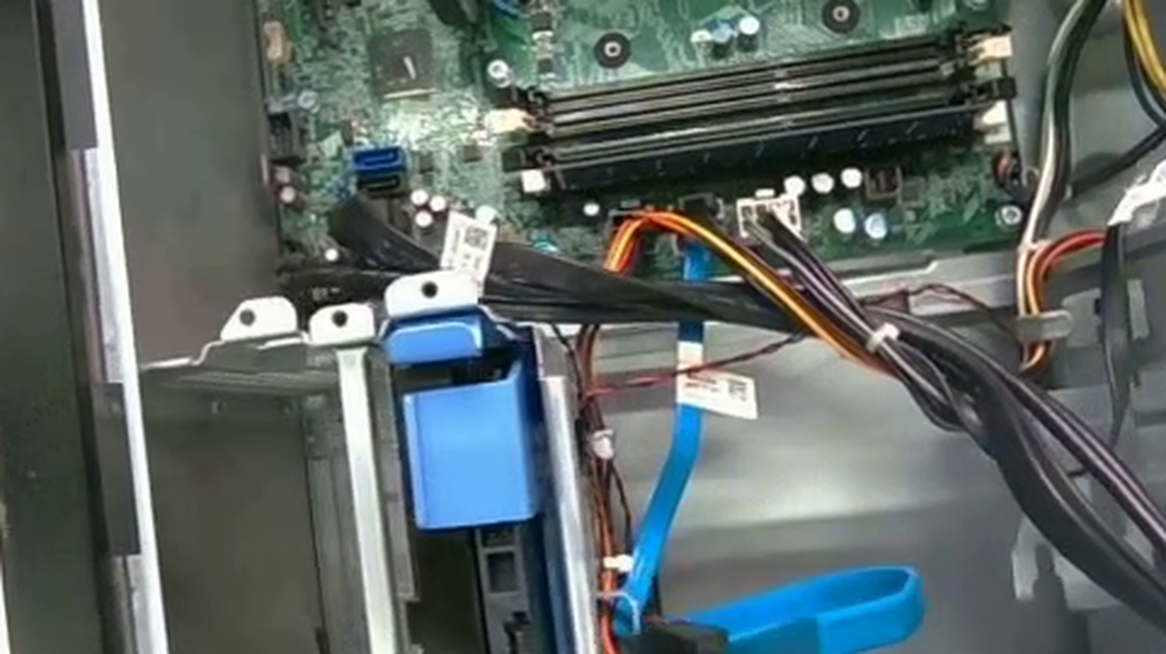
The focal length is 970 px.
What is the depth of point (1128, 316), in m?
0.244
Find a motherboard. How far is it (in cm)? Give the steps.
Location: (549, 18)
Endpoints: (260, 34), (1000, 24)
Size in pixels = sqrt((1000 - 260)^2 + (34 - 24)^2) = 740 px
Real size: about 24.6 cm
Distance = focal length * real size / size in pixels = 970 * 24.6 / 740 = 32.2 cm
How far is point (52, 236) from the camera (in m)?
0.173
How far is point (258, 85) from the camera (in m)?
0.317
